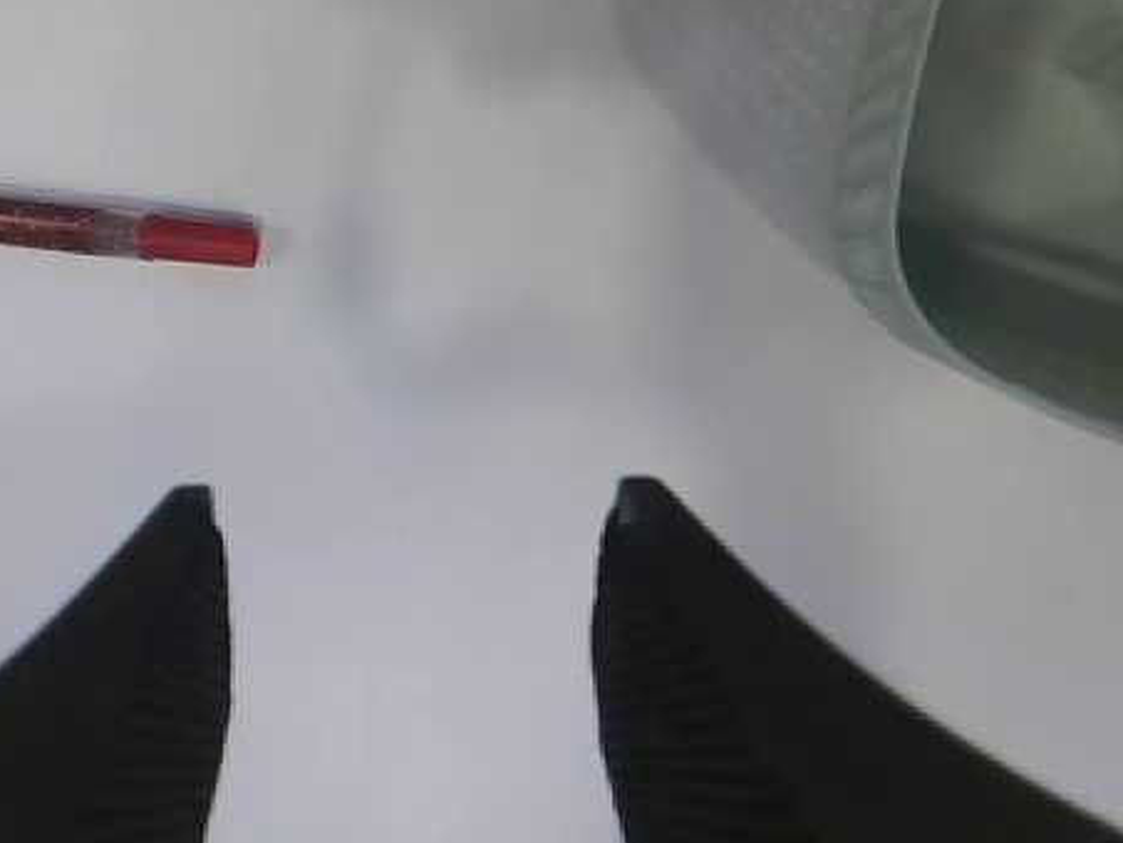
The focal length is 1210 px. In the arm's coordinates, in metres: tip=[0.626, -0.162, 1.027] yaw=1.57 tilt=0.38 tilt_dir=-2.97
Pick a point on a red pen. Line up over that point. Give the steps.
Red pen: at (1, 219)
Spot straight below the gripper: (448, 310)
Gap right in the image ≈ -0.128 m
Gap up in the image ≈ 0.027 m
Image right, in the arm's axes = (cos(yaw), sin(yaw)) = (cos(1.57), sin(1.57)) = (0.001, 1.000)
Image up, in the arm's axes = (-sin(yaw), cos(yaw)) = (-1.000, 0.001)
Move = gap right × image right + gap up × image up = -0.128 × (0.001, 1.000) + 0.027 × (-1.000, 0.001) = (-0.027, -0.128) m
Goal = tip + move = (0.626, -0.162) + (-0.027, -0.128) = (0.599, -0.290) m
Distance to move = √((-0.027)² + (-0.128)²) = 0.131 m
Lined up to begin with (within 0.02 m)? 0.131 ≥ 0.02, so no
